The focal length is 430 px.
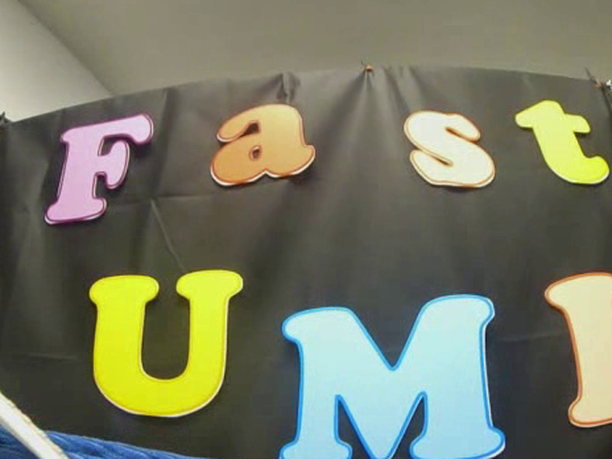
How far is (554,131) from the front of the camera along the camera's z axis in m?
0.83

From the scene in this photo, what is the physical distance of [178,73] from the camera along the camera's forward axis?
2.76 m

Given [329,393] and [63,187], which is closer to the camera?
[329,393]

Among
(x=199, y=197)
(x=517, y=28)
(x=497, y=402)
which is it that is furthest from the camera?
(x=517, y=28)

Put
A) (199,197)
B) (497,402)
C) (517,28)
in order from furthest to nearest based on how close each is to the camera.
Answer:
(517,28), (199,197), (497,402)

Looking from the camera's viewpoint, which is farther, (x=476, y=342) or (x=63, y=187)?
(x=63, y=187)

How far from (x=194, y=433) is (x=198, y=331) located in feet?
0.67

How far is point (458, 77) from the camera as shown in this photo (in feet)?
3.15

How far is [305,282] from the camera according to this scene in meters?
0.73

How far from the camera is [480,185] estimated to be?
0.79 metres

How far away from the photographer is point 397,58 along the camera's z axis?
2478 mm

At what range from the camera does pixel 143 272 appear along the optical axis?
781mm

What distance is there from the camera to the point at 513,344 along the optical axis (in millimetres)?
608

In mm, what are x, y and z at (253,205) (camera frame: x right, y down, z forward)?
(-102, -56, 836)

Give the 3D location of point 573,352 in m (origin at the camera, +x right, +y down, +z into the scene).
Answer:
(0.460, 0.206, 0.578)

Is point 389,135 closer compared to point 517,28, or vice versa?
point 389,135

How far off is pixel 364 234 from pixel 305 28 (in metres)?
2.14

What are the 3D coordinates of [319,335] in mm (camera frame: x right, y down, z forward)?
(25, 193, 664)

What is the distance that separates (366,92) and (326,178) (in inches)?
11.73

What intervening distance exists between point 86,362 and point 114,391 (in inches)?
3.60

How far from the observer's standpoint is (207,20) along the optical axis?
233.6 cm

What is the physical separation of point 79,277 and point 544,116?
44.46 inches

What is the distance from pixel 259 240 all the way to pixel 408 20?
2.14 meters
